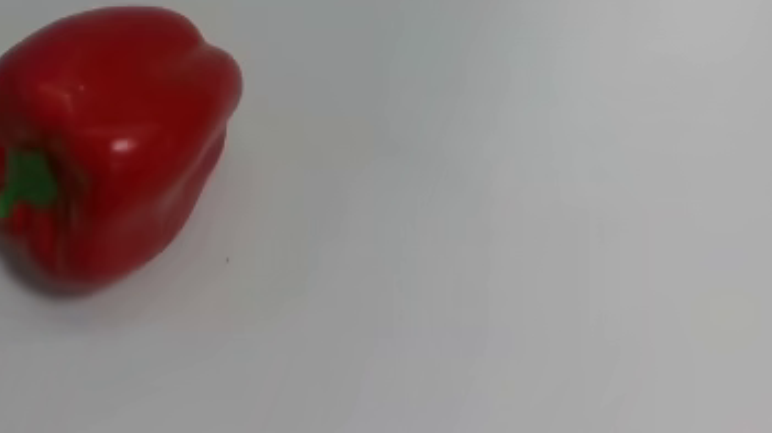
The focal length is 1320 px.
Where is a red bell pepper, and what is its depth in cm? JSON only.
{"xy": [93, 135], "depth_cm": 37.3}
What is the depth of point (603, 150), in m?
0.46
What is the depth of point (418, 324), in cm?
41.3
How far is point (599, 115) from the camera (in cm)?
46.8
